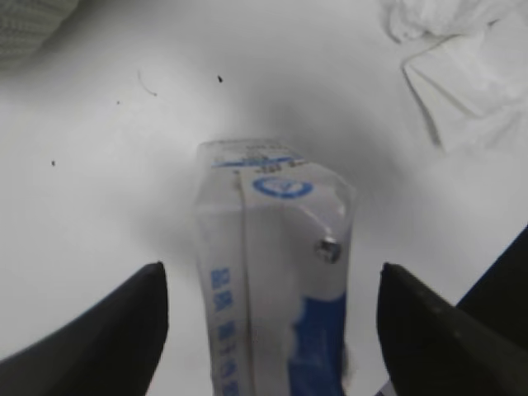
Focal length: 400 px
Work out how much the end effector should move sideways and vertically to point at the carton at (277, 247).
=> Right: 0 centimetres and up: 3 centimetres
